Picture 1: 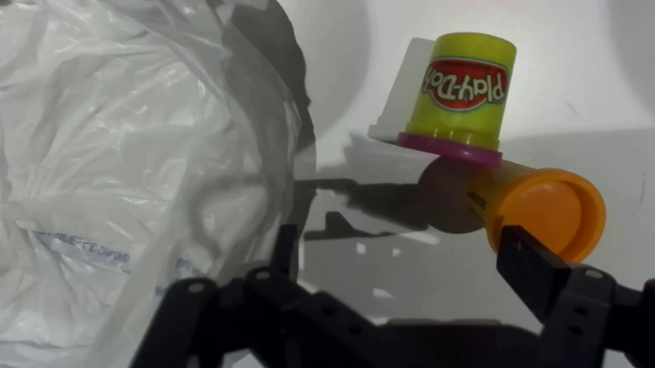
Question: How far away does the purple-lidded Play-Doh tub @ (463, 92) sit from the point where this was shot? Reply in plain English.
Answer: 16.2 cm, roughly.

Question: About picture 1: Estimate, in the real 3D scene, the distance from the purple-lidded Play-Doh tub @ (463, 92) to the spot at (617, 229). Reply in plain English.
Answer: My estimate is 15.4 cm.

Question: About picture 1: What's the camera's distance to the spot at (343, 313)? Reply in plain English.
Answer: Estimated at 9.0 cm.

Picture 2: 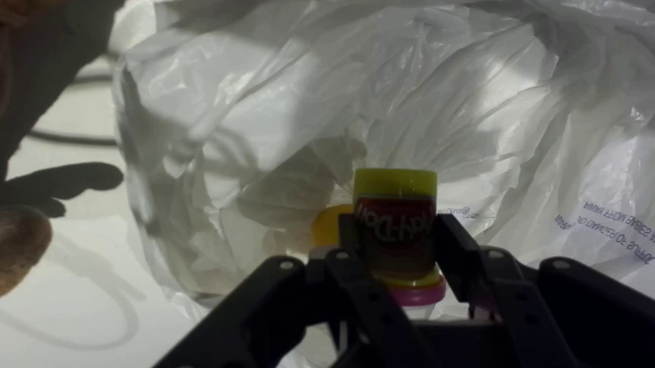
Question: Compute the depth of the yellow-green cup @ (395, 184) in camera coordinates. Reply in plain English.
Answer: Its depth is about 15.4 cm.

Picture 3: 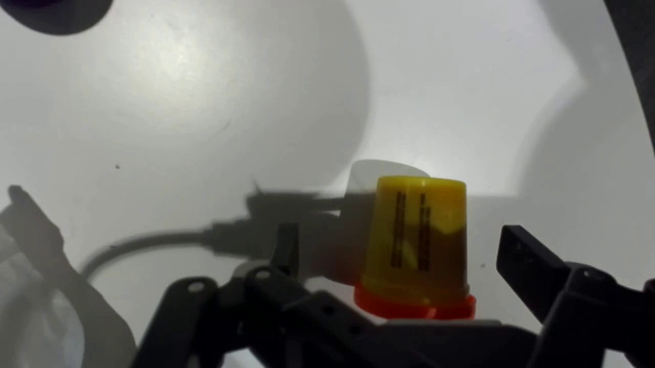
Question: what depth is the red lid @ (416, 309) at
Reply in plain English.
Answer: I'd say 14.1 cm.

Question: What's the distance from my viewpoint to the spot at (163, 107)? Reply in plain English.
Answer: 16.4 cm or so.

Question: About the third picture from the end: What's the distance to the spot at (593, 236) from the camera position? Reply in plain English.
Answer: Somewhere near 16.3 cm.

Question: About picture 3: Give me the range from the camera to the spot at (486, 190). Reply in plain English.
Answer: Somewhere near 19.1 cm.

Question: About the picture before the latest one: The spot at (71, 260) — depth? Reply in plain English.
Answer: I'd estimate 22.8 cm.

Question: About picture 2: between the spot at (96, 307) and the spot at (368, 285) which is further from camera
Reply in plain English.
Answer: The spot at (96, 307), by depth.

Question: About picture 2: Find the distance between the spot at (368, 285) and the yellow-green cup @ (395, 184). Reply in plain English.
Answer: About 6.2 cm, straight-line.

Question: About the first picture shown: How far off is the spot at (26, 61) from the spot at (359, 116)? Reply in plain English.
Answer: roughly 17.9 cm

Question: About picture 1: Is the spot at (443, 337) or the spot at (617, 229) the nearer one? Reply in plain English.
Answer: The spot at (443, 337), by the look of it.

